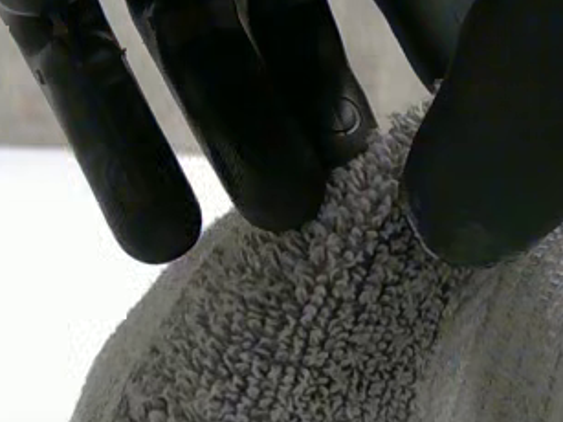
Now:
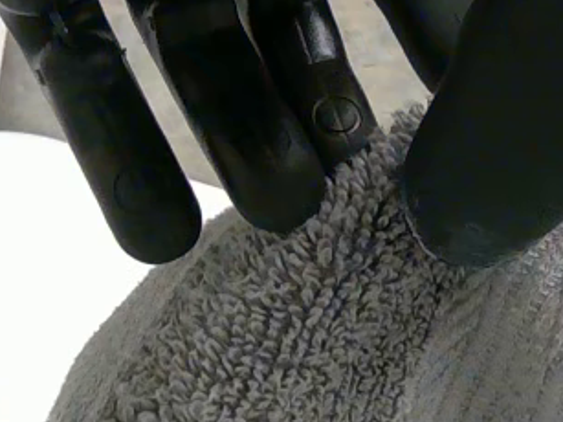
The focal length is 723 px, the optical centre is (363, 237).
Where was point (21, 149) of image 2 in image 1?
out of view
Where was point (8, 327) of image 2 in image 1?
out of view
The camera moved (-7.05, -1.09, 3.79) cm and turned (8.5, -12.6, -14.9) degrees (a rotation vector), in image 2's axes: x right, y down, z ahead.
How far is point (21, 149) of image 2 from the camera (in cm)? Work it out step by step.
In image 1: out of view, so can't triangulate
Depth ≈ 61.2 cm
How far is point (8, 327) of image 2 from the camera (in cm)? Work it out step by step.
In image 1: out of view, so can't triangulate
Depth ≈ 35.0 cm
